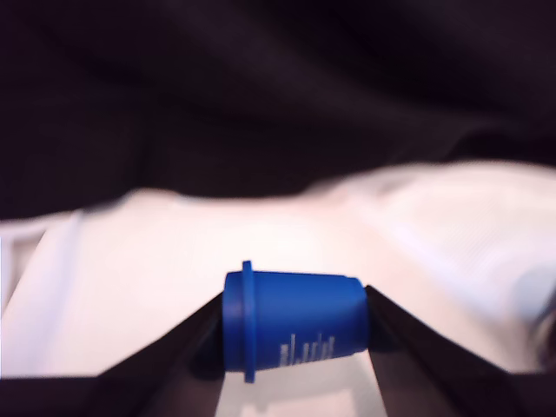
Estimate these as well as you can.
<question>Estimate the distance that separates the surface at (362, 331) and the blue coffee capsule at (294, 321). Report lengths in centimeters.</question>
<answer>2.1cm</answer>
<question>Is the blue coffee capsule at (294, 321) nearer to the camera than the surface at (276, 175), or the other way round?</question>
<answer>The blue coffee capsule at (294, 321)</answer>
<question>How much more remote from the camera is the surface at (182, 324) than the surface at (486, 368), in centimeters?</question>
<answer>2.5cm</answer>
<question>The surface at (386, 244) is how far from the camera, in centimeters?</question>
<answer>21.6cm</answer>
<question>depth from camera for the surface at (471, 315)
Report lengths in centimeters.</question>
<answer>17.9cm</answer>
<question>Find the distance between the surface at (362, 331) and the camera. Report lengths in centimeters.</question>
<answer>11.5cm</answer>
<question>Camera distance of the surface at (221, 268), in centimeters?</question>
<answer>20.0cm</answer>
